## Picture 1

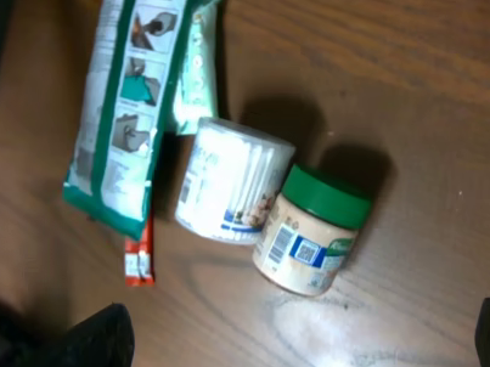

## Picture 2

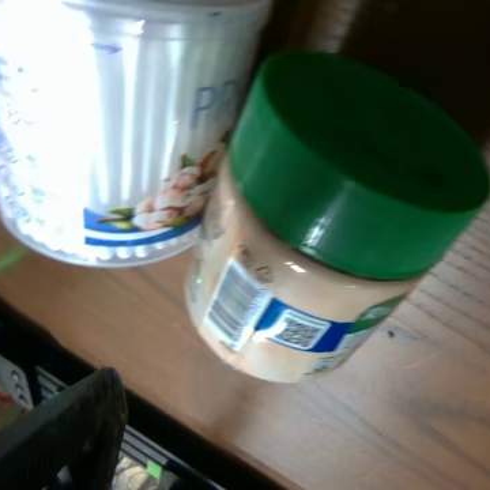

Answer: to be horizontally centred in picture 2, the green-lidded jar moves left.
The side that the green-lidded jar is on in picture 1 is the right.
